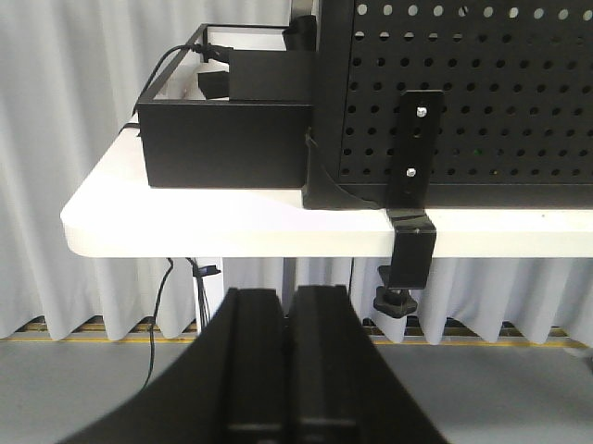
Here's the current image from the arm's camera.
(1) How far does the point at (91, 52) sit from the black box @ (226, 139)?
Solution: Approx. 81.6 centimeters.
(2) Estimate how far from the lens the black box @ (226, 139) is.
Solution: Approx. 35.9 centimeters.
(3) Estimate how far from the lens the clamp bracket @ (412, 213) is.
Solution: Approx. 34.6 centimeters.
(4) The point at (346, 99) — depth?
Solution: Approx. 31.4 centimeters.
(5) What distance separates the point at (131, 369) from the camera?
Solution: Approx. 127.5 centimeters.
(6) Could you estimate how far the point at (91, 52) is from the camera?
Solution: Approx. 102.2 centimeters.
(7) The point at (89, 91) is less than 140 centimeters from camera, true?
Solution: Yes.
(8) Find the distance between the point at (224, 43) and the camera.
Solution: Approx. 69.5 centimeters.
